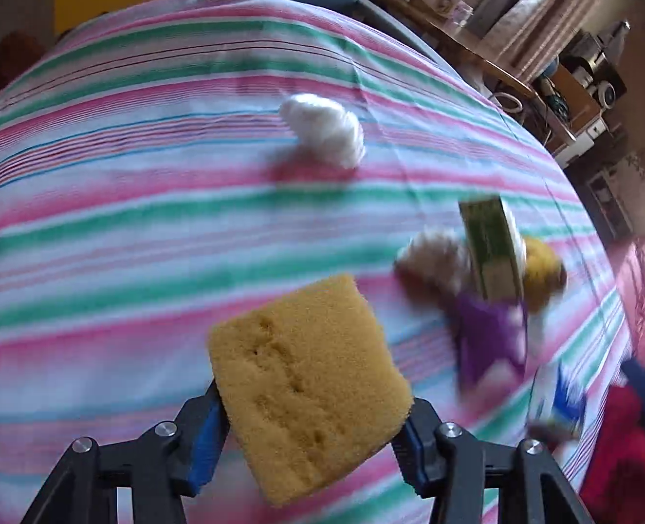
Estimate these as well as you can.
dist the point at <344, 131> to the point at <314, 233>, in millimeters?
~70 mm
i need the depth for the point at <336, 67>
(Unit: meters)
Close to 0.230 m.
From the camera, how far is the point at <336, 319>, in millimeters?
I'd estimate 93 mm.
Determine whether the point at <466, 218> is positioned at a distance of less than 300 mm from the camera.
yep
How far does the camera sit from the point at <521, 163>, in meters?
About 0.336 m.
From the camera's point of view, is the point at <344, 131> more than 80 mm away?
yep
